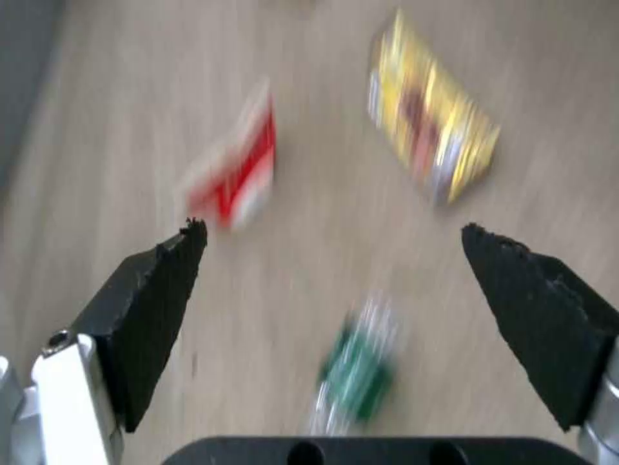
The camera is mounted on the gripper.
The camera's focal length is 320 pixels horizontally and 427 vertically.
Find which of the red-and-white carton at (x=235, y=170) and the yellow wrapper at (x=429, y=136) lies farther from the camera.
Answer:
The red-and-white carton.
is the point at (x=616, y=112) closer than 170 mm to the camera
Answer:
No.
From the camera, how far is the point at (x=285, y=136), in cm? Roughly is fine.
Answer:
Around 44 cm.
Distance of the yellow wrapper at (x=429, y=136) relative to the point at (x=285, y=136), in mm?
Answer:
Around 192 mm.
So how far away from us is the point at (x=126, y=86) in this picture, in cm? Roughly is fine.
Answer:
Around 63 cm.
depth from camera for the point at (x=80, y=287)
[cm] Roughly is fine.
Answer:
Around 52 cm.
